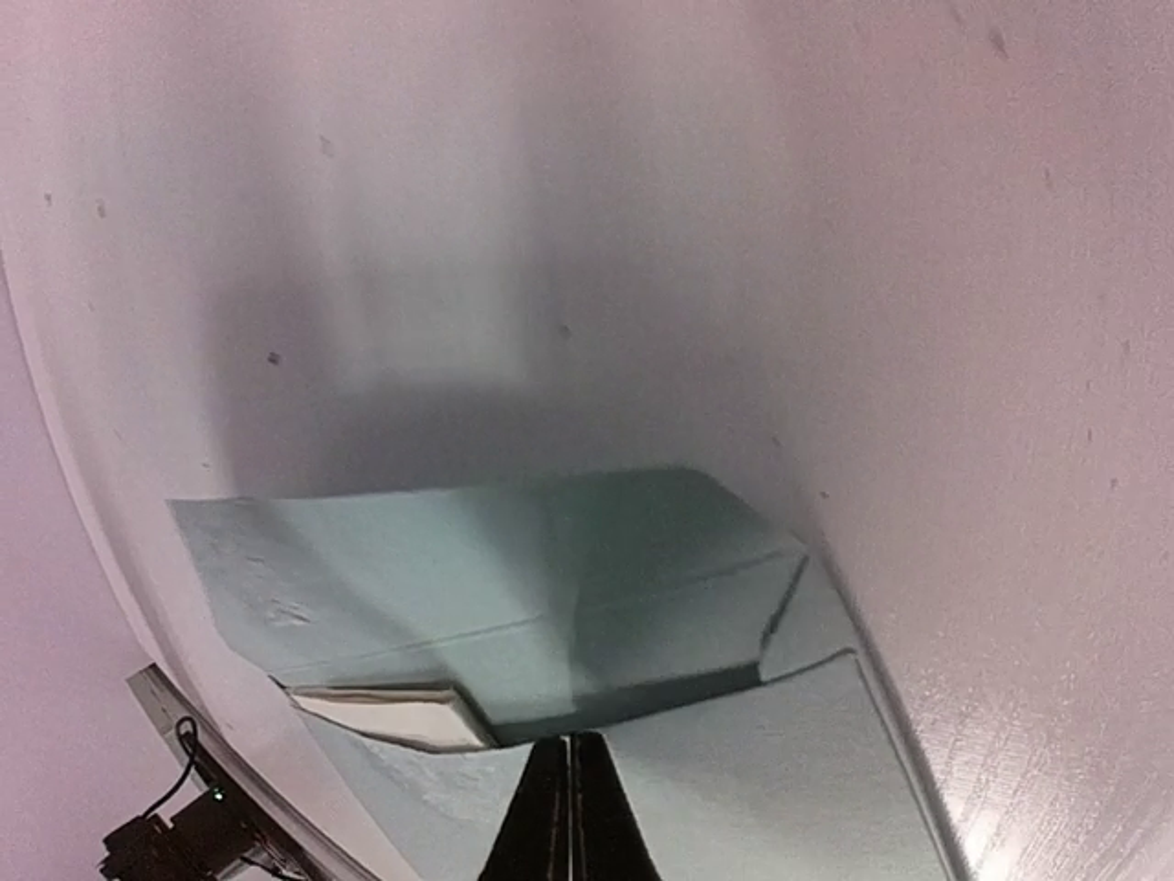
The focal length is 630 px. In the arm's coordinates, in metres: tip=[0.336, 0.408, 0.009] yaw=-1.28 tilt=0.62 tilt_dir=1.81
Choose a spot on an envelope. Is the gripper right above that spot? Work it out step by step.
Envelope: pixel (459, 569)
Spot straight below the gripper: (606, 722)
Gap right in the image ≈ -0.030 m
Gap up in the image ≈ 0.022 m
Image right, in the arm's axes = (cos(yaw), sin(yaw)) = (cos(-1.28), sin(-1.28)) = (0.287, -0.958)
Image up, in the arm's axes = (-sin(yaw), cos(yaw)) = (0.958, 0.287)
Move = gap right × image right + gap up × image up = -0.030 × (0.287, -0.958) + 0.022 × (0.958, 0.287) = (0.012, 0.035) m
New position = tip + move = (0.336, 0.408) + (0.012, 0.035) = (0.348, 0.443) m
Length of the move = √(0.012² + 0.035²) = 0.037 m
Lined up (within 0.02 m)? 0.037 ≥ 0.02, so no
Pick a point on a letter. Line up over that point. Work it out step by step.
Letter: pixel (391, 713)
Spot straight below the gripper: (606, 722)
Gap right in the image ≈ -0.058 m
Gap up in the image ≈ -0.033 m
Image right, in the arm's axes = (cos(yaw), sin(yaw)) = (cos(-1.28), sin(-1.28)) = (0.287, -0.958)
Image up, in the arm's axes = (-sin(yaw), cos(yaw)) = (0.958, 0.287)
Move = gap right × image right + gap up × image up = -0.058 × (0.287, -0.958) + (-0.033) × (0.958, 0.287) = (-0.048, 0.046) m
New position = tip + move = (0.336, 0.408) + (-0.048, 0.046) = (0.288, 0.454) m
Length of the move = √((-0.048)² + 0.046²) = 0.066 m
Lined up already (within 0.02 m)? 0.066 ≥ 0.02, so no
